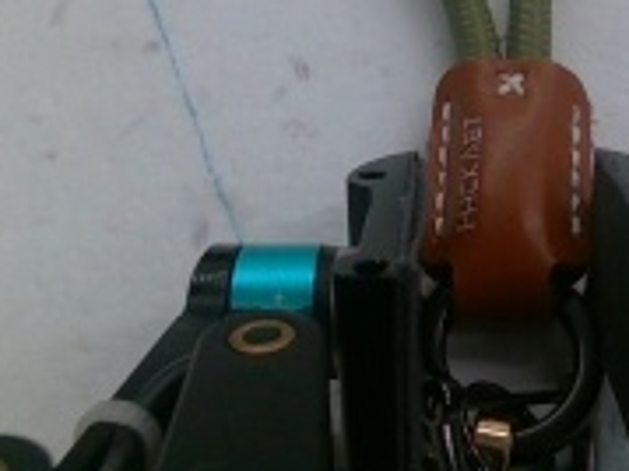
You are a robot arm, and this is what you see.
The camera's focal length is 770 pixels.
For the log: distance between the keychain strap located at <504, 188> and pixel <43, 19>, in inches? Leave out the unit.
3.8
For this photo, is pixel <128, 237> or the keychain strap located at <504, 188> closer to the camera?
keychain strap located at <504, 188>
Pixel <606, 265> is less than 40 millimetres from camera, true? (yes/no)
no
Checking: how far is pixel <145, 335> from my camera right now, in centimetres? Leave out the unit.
11.4
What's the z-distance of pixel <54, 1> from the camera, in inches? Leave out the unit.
5.8
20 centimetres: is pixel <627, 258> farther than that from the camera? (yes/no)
no
